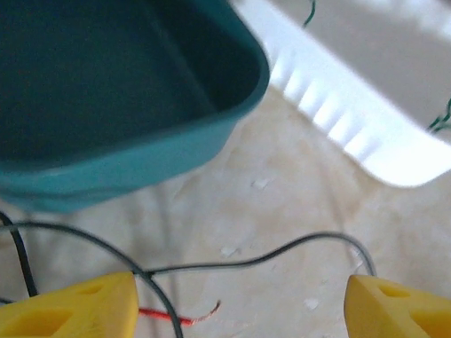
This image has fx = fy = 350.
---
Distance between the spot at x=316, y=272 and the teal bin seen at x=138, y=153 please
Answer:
About 12.4 cm
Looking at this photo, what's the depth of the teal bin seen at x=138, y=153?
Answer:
About 14.8 cm
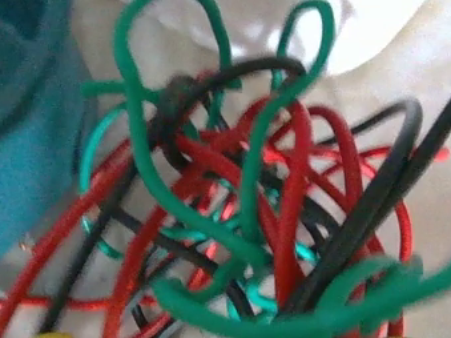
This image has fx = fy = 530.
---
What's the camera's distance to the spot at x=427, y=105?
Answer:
About 18.2 cm
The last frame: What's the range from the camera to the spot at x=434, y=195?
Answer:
About 16.9 cm
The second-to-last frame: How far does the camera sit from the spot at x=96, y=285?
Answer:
About 8.3 cm
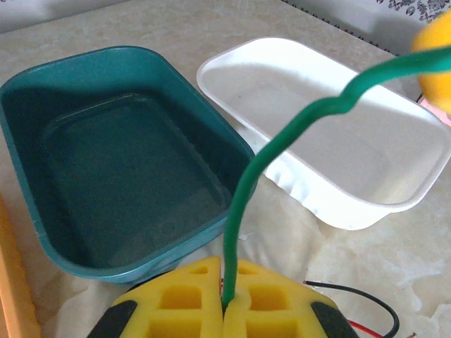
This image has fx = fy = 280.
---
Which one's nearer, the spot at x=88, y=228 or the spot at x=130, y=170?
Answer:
The spot at x=88, y=228
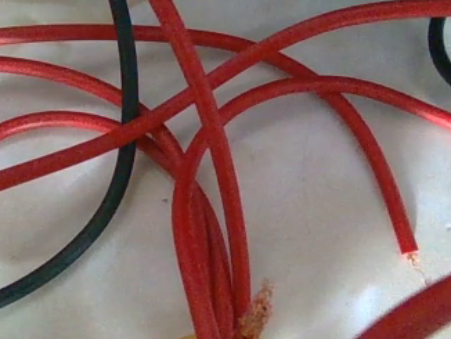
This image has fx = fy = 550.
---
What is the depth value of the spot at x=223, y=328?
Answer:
About 9.2 cm
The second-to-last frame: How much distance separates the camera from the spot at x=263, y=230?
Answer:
About 25.9 cm
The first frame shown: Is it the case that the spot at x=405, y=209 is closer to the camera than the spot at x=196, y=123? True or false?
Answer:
False
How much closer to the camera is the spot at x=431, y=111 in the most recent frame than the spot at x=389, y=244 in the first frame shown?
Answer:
11.1 cm
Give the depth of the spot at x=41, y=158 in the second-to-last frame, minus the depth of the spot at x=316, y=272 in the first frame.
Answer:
7.4 cm
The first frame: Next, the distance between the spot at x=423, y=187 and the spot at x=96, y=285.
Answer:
About 25.1 cm
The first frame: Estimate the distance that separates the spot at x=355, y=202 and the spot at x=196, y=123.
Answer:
About 13.7 cm
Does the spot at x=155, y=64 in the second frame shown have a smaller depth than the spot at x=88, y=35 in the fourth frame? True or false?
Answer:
False
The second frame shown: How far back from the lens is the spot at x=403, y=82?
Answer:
About 18.7 cm
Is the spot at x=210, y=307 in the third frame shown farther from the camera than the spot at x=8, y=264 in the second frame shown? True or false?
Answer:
False
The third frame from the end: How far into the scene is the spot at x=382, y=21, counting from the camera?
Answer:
About 16.9 cm
